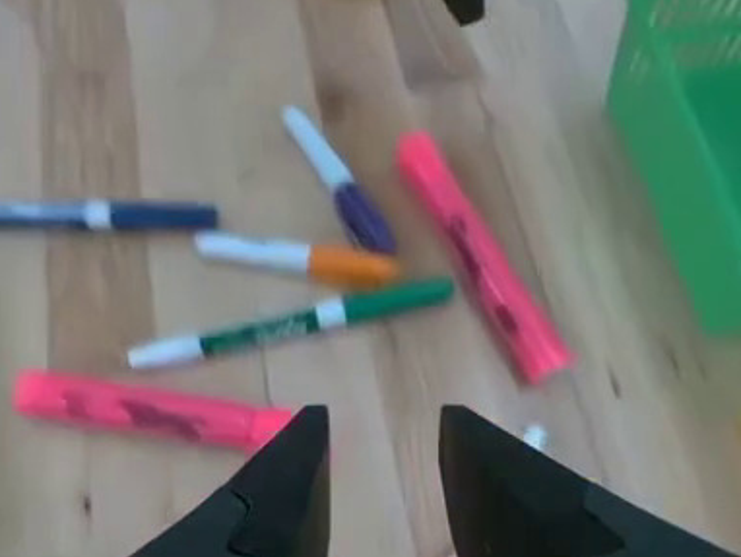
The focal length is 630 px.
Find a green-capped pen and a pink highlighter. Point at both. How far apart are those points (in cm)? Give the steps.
Green-capped pen: pixel (336, 313), depth ≈ 25.6 cm
Pink highlighter: pixel (518, 321), depth ≈ 24.8 cm
Offset in the image plane ≈ 7.2 cm
Depth offset = 25.6 - 24.8 = 0.8 cm
Straight-line distance = √(offset in the image plane² + depth offset²) = √(7.2² + 0.8²) = 7.2 cm
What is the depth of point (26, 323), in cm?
27.0
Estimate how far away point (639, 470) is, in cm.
24.3
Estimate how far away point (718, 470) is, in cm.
24.2
